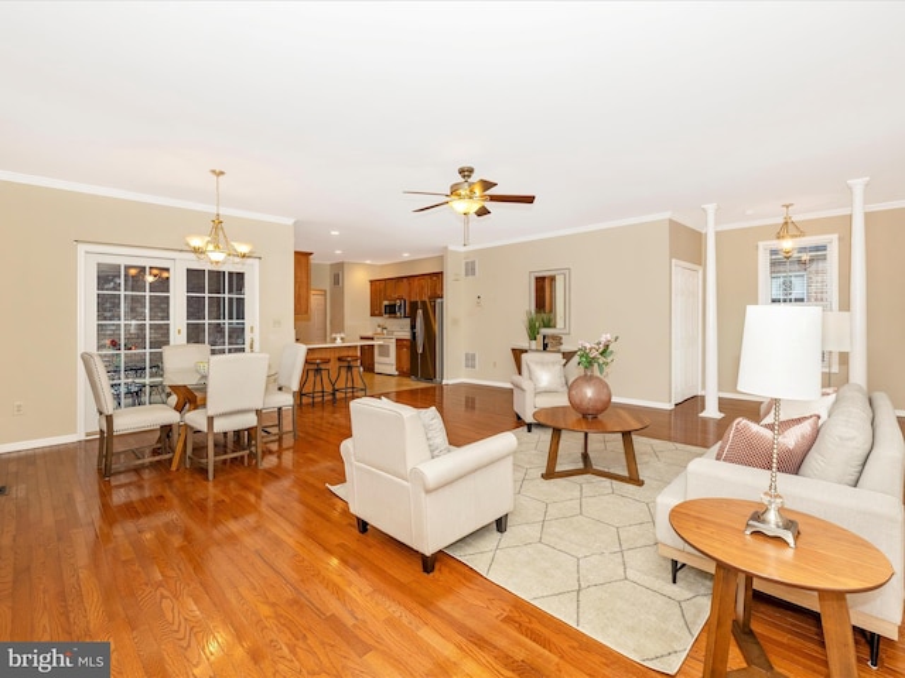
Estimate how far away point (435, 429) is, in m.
2.49
